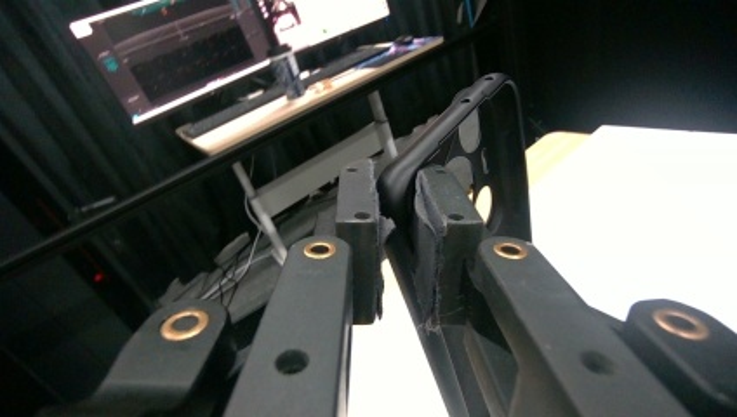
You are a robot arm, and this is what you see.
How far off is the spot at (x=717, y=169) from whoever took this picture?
approximately 0.5 m
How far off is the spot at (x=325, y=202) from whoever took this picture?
approximately 2.2 m
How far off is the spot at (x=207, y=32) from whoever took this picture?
approximately 1.4 m
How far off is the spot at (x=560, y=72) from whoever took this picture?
approximately 1.4 m
